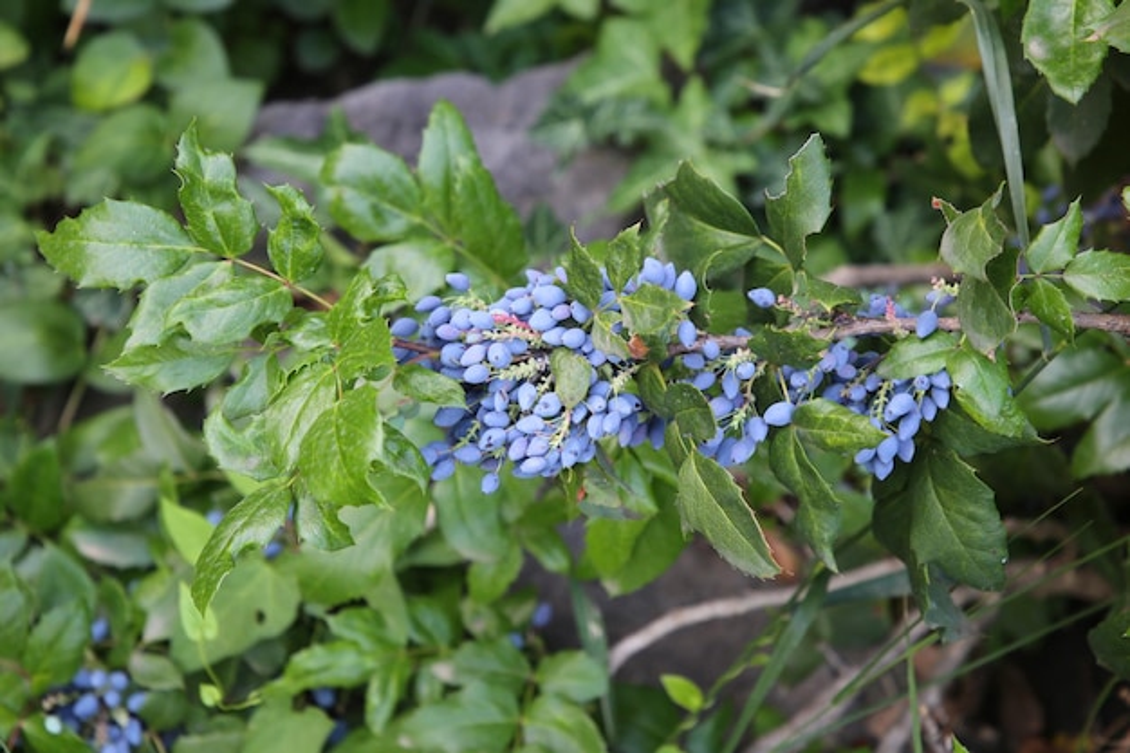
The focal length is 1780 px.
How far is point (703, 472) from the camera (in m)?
0.594
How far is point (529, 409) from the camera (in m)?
0.603
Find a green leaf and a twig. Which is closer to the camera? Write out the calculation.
Green leaf: at (118, 246), depth ≈ 62.8 cm
Twig: at (731, 611), depth ≈ 86.1 cm
Depths: 62.8 < 86.1
Closer: green leaf
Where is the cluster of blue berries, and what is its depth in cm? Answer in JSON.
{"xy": [607, 405], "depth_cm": 60.9}
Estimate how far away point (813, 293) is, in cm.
60.9
